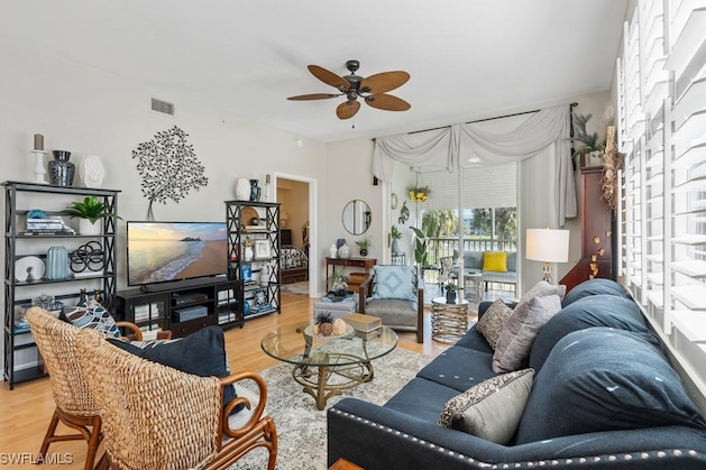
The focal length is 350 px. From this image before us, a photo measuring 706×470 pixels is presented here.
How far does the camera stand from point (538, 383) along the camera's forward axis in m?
1.21

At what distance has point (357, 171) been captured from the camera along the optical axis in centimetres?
618

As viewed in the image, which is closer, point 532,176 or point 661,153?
point 661,153

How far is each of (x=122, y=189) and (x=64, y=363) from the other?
2688mm

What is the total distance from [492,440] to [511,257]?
13.8 feet

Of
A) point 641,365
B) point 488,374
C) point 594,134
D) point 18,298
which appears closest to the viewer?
point 641,365

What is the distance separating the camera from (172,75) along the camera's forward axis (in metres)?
3.72

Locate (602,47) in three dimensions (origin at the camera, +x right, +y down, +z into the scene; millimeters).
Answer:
(2243, -1685, 3091)

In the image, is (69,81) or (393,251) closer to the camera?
(69,81)

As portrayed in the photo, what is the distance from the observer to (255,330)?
4.45 metres

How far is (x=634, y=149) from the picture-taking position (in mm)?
2016

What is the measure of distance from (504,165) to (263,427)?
15.0 ft

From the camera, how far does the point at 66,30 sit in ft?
9.47

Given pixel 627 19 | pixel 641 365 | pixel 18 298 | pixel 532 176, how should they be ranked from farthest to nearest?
pixel 532 176 → pixel 18 298 → pixel 627 19 → pixel 641 365

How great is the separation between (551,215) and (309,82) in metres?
3.39

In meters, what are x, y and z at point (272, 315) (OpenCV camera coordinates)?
(-1.20, 1.20, 5.16)

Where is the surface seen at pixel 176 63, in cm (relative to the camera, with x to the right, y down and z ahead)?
(-175, -171, 344)

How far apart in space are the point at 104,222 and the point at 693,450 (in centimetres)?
432

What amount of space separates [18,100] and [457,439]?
4.30 metres

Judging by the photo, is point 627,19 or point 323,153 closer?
point 627,19

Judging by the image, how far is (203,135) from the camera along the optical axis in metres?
4.55

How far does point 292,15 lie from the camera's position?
263 cm

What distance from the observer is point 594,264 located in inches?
121
